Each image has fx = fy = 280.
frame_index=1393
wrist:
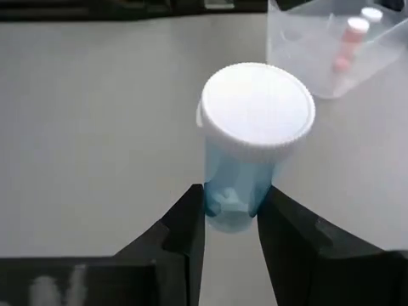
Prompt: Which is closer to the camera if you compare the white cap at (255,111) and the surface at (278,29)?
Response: the white cap at (255,111)

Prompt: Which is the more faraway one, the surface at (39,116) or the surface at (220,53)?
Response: the surface at (220,53)

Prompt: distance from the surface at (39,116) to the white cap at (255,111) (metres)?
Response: about 0.344 m

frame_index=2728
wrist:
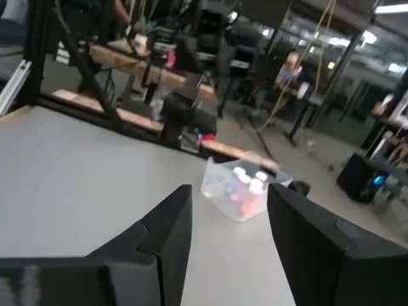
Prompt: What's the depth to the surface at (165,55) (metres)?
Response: about 0.480 m

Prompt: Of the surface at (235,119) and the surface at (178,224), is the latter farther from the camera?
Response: no

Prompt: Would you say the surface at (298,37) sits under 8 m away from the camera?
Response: yes

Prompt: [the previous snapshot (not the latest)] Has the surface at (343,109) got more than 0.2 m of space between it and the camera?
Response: yes

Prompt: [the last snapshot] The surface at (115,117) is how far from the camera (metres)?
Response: about 0.698 m

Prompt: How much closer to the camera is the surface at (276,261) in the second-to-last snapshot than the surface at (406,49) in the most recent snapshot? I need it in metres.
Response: 4.233 m

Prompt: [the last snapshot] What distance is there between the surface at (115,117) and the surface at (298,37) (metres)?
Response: about 4.429 m

